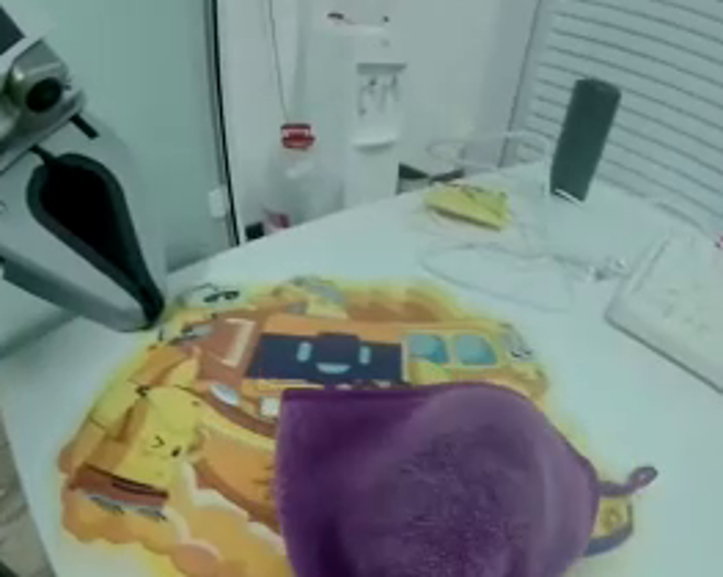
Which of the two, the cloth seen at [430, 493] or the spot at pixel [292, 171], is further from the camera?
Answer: spot at pixel [292, 171]
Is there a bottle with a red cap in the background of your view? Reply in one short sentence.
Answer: Yes, there is a clear bottle with a red cap in the background.
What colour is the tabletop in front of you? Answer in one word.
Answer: White
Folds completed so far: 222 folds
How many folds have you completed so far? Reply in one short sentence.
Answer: I have completed 222 folds so far.
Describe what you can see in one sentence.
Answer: A purple piece of fabric lies over a colourful orange and yellow cartoon mat on a white table, with cables, a dark upright object and a white water dispenser further back.
